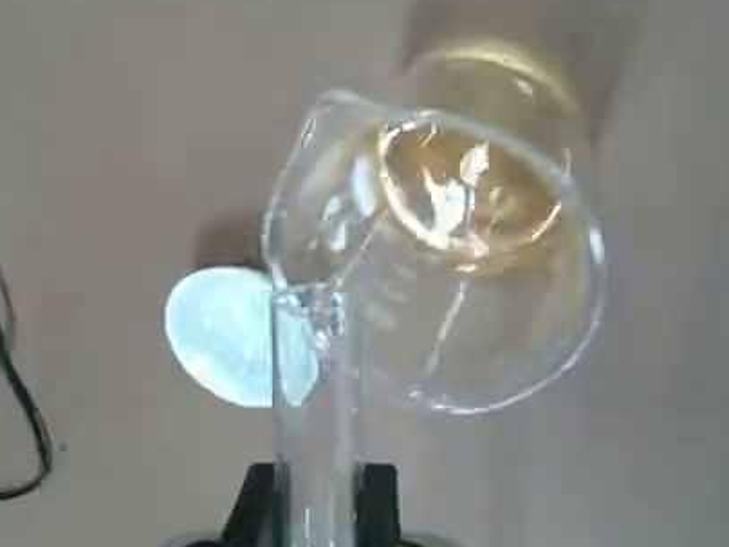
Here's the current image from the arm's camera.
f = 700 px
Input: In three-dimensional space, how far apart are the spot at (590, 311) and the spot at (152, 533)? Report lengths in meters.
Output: Approx. 0.350 meters.
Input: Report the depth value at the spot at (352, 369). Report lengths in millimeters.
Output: Approx. 142 millimeters.
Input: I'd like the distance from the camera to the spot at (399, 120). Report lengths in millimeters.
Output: Approx. 150 millimeters.
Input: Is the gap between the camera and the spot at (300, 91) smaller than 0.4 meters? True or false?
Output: True.
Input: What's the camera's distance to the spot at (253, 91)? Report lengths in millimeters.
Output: Approx. 254 millimeters.
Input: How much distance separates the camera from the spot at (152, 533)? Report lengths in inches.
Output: Approx. 16.4 inches.
